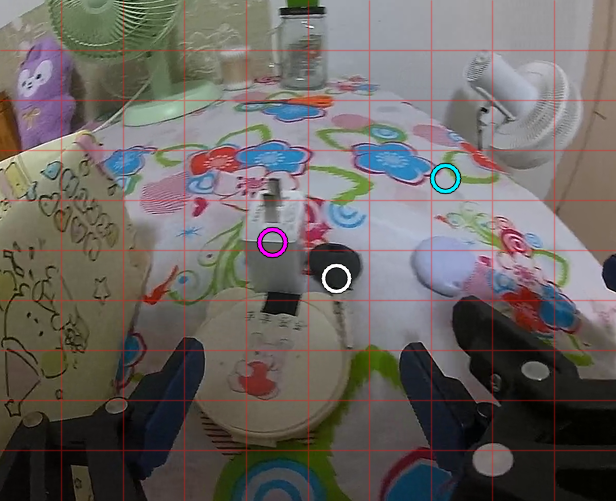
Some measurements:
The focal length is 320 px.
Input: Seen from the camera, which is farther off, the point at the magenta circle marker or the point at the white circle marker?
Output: The point at the white circle marker.
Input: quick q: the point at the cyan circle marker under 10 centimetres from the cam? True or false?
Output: False.
